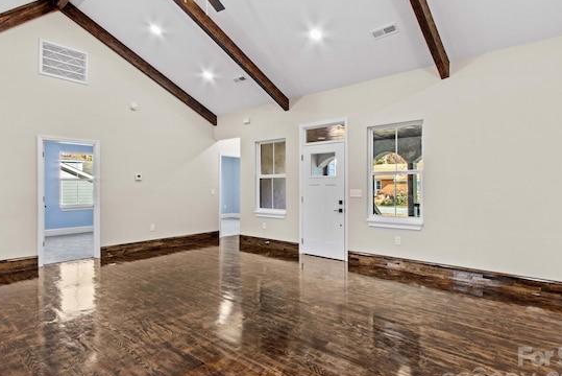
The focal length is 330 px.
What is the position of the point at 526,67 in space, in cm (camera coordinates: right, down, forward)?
(294, -144, 383)

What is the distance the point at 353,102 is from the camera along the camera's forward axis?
5377 mm

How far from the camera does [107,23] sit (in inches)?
222

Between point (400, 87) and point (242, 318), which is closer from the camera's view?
point (242, 318)

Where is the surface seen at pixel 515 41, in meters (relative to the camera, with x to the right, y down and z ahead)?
(2.81, -1.75, 3.83)

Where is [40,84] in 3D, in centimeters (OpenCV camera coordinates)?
(-381, -164, 533)

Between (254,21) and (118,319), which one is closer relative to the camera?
(118,319)

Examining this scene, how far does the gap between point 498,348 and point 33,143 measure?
6.50 m

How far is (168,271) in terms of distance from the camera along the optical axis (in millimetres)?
4996

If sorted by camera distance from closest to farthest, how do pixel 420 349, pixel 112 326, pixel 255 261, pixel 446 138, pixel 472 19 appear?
pixel 420 349, pixel 112 326, pixel 472 19, pixel 446 138, pixel 255 261

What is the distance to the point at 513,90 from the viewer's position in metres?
3.91

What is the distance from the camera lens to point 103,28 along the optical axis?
5.83 meters

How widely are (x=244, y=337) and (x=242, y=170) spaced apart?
478 centimetres

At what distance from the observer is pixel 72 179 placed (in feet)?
29.1

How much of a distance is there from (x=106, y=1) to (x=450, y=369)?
6.29 meters

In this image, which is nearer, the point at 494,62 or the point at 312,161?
the point at 494,62

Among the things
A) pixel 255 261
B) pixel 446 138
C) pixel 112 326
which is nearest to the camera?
pixel 112 326

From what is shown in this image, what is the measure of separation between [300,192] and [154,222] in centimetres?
310

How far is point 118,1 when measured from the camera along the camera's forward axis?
4998 millimetres

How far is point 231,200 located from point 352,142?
7723mm

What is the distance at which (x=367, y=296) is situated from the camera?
377cm

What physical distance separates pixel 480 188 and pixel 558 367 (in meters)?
2.36

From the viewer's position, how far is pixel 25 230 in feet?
17.0
